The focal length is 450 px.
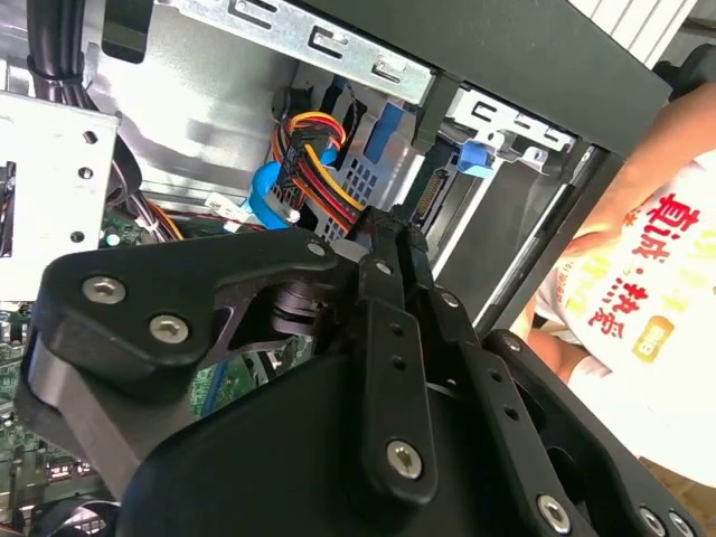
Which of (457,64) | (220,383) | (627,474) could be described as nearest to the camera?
(627,474)

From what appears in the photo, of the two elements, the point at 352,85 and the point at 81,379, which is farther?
the point at 352,85

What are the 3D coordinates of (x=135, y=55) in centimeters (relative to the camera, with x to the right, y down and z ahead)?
(-5.0, -4.8, 10.1)

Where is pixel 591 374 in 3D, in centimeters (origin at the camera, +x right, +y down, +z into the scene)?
(38.8, 17.8, 72.6)

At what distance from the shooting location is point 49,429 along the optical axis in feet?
0.238

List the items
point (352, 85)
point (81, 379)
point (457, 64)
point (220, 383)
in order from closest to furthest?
point (81, 379), point (457, 64), point (352, 85), point (220, 383)

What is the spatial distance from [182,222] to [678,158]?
1.893 ft

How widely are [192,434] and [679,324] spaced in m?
0.730

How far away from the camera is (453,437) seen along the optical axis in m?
0.080

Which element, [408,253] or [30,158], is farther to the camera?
[408,253]

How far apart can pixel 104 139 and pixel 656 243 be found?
2.360 feet

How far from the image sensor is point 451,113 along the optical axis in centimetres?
15.6

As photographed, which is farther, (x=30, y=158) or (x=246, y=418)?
(x=30, y=158)

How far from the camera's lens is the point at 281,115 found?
265mm

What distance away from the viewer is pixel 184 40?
0.821ft

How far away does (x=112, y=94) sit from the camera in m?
0.249

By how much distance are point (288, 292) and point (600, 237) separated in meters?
0.447

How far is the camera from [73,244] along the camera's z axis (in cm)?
12.6

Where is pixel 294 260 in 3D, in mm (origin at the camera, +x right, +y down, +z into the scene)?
(-14, -2, 105)

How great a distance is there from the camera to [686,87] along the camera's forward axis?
618 mm

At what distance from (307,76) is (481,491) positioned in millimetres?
259

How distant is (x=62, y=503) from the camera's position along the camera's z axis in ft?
1.081

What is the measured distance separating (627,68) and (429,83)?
96 millimetres
